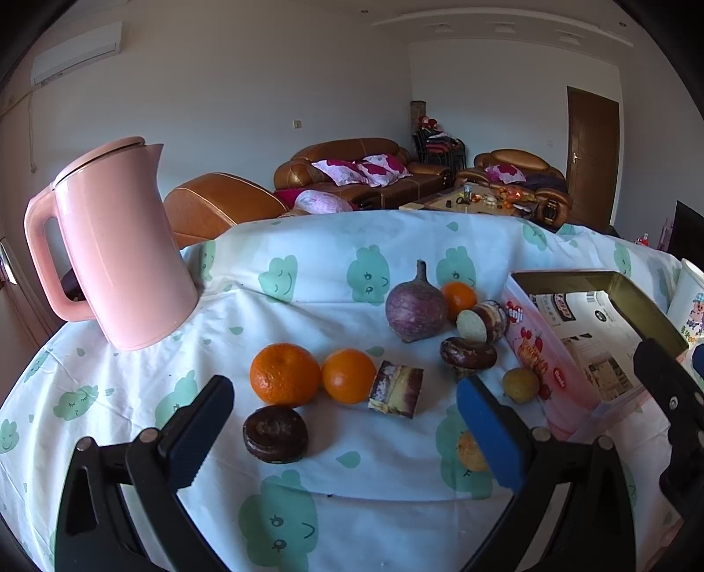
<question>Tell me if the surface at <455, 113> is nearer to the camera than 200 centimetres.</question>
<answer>Nope.</answer>
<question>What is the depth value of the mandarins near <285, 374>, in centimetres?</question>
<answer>Its depth is about 15.9 centimetres.</answer>
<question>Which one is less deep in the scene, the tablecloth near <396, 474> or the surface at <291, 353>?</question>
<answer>The tablecloth near <396, 474> sits closer.</answer>
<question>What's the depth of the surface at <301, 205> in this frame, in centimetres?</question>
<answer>Approximately 127.5 centimetres.</answer>
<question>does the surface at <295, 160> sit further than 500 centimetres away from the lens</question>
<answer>Nope.</answer>
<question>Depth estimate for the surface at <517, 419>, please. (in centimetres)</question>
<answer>Maybe 6.9 centimetres.</answer>
